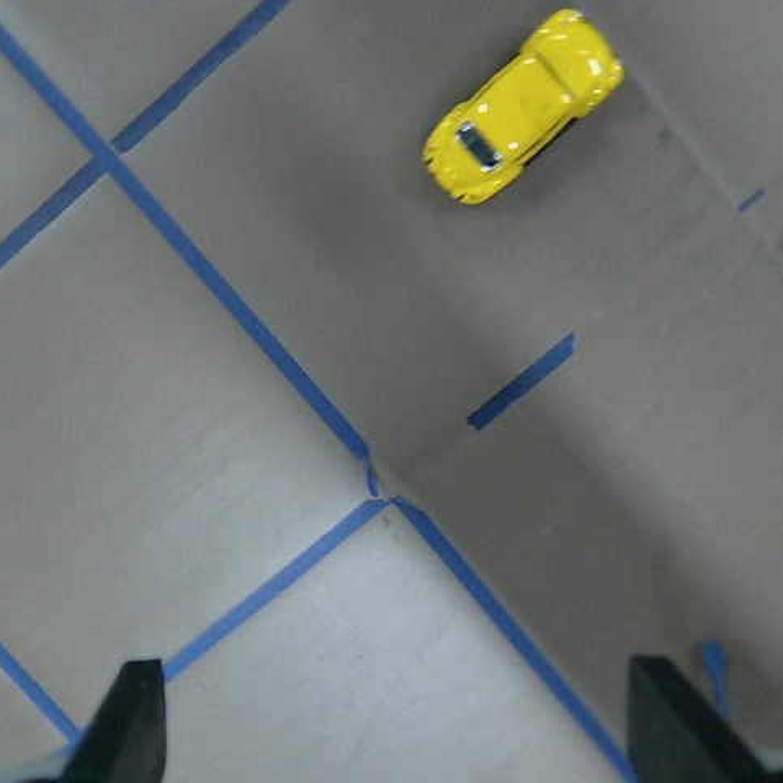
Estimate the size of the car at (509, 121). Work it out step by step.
True size ≈ 10.6 cm
Edges: (440, 187), (600, 35)
Size in pixels = √((600 − 440)² + (187 − 35)²) = 221 px
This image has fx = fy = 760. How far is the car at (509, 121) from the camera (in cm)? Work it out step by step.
Depth = focal length × true size ÷ size in pixels = 760 × 10.6 ÷ 221 = 36.5 cm
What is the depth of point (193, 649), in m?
0.443
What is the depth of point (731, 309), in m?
0.414
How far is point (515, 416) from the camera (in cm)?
42.3
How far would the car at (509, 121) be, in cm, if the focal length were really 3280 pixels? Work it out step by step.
Depth = focal length × true size ÷ size in pixels = 3280 × 10.6 ÷ 221 = 157.3 cm
